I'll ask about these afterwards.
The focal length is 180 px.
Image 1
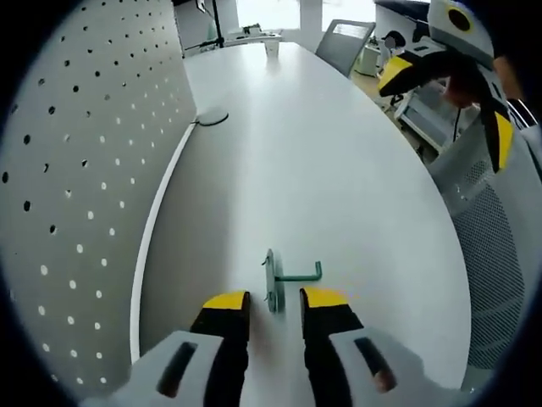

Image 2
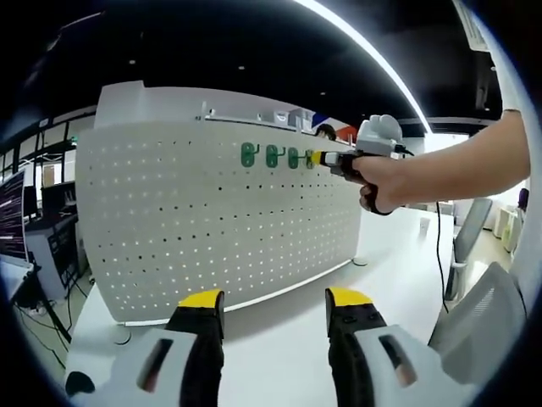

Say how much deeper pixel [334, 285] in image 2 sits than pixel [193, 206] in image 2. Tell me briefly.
Estimated 0.157 m.
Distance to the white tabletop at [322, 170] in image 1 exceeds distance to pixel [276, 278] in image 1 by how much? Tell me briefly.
I'd say 0.059 m.
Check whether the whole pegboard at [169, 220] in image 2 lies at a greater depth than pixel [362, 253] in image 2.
No
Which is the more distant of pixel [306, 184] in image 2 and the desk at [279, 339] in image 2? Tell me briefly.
Farther: pixel [306, 184] in image 2
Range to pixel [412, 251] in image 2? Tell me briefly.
Pixel [412, 251] in image 2 sits about 0.570 m away.
